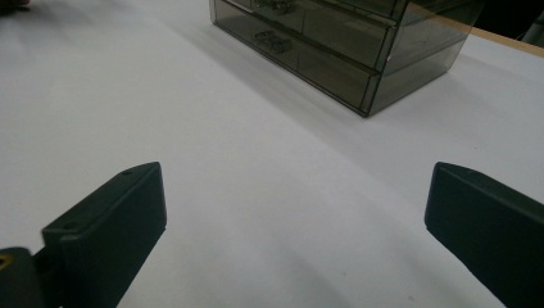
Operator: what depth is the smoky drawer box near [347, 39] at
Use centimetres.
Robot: 19.8 centimetres
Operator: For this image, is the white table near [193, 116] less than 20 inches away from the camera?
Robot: Yes
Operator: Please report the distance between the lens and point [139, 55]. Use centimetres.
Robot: 27.3 centimetres
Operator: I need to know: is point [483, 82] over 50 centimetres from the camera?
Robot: No
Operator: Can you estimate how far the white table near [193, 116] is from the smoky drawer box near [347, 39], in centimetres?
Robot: 12.5 centimetres
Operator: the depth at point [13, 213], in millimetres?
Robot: 142 millimetres
